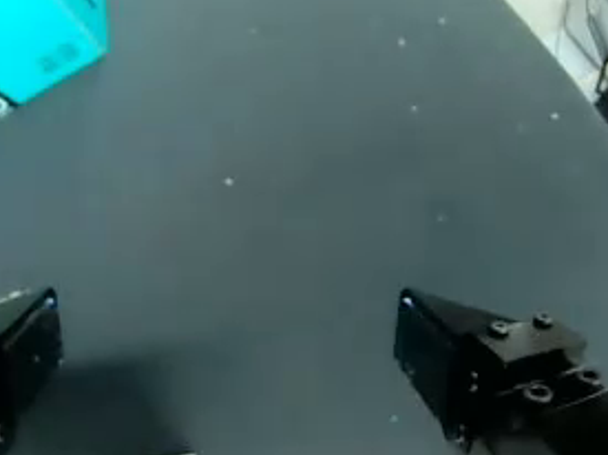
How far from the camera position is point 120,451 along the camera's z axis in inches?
11.41

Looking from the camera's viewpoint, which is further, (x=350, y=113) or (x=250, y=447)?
(x=350, y=113)

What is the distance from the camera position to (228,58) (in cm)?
39.3

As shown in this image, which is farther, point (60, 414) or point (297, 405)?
point (60, 414)

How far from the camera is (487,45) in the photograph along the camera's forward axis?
0.334 meters

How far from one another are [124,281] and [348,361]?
17.7 cm

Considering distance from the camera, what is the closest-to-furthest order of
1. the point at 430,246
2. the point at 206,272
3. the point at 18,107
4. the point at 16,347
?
1. the point at 16,347
2. the point at 430,246
3. the point at 206,272
4. the point at 18,107

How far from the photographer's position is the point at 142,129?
15.28 inches

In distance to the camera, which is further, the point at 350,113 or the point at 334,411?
the point at 350,113

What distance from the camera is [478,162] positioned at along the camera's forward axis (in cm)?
30.5

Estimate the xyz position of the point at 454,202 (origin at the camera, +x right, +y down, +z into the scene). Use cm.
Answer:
(10.0, -1.4, 30.0)

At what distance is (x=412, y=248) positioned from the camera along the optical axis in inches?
11.70

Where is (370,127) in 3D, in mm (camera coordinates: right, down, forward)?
(49, -72, 335)

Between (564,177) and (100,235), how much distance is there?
13.98 inches

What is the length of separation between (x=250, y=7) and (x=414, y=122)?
0.205m

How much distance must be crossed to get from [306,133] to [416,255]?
12.4 centimetres

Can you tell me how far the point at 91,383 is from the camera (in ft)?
1.028

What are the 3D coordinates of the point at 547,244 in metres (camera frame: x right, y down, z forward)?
(0.158, 0.017, 0.275)

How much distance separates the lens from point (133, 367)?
31.1 cm

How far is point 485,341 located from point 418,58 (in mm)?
308

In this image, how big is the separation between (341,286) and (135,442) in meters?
0.179

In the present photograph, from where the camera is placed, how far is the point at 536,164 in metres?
0.294

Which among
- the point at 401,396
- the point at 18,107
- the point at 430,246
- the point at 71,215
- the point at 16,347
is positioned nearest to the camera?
the point at 16,347
